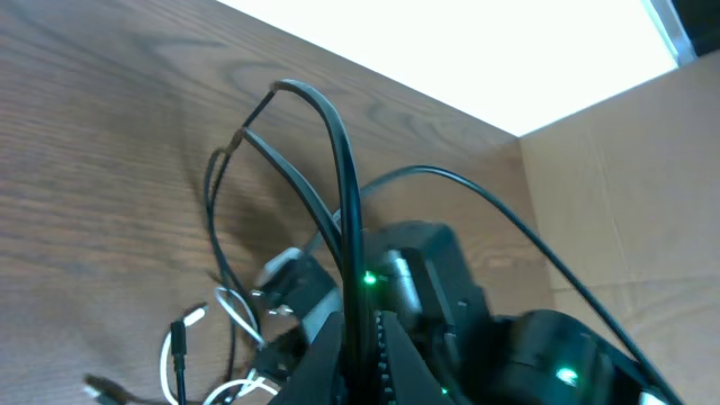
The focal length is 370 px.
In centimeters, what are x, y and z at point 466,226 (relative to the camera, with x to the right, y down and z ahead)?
(20.2, 4.6, 71.3)

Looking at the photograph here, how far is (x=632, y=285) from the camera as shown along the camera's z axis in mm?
764

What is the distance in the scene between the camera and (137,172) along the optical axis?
359 millimetres

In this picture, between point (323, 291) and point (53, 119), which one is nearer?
point (323, 291)

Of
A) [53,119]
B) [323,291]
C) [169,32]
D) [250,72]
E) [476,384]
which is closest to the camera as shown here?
[476,384]

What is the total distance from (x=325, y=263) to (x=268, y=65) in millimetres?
280

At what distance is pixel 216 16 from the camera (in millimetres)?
467

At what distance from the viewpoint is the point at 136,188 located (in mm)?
355

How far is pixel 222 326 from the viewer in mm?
372

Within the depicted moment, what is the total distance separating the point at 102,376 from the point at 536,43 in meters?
0.747

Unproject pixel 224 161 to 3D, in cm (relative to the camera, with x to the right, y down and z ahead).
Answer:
(-15.4, -4.7, 40.8)

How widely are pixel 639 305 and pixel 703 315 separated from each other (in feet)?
0.319

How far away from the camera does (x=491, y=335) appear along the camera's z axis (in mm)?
223

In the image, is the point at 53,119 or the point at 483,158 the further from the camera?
the point at 483,158

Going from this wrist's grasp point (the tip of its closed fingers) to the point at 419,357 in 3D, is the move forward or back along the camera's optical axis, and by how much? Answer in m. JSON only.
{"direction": "back", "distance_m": 0.027}

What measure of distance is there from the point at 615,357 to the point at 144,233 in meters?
0.382

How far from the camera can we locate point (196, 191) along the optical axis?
392 mm

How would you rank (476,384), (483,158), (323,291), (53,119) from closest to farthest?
(476,384), (323,291), (53,119), (483,158)

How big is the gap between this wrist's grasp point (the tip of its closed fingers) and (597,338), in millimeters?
172

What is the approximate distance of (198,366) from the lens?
1.146ft

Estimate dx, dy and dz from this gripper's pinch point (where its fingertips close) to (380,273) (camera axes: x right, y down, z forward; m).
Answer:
(0.011, 0.007, 0.113)

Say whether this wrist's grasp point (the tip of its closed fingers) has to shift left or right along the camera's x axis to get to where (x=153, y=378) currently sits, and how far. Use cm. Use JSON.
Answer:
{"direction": "left", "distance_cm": 18.6}

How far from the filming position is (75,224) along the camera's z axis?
12.44 inches

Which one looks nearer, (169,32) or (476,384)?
(476,384)

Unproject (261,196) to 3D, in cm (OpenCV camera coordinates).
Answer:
(-12.2, -0.8, 44.2)

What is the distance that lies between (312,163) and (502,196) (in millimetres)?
521

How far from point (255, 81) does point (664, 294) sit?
2.802 ft
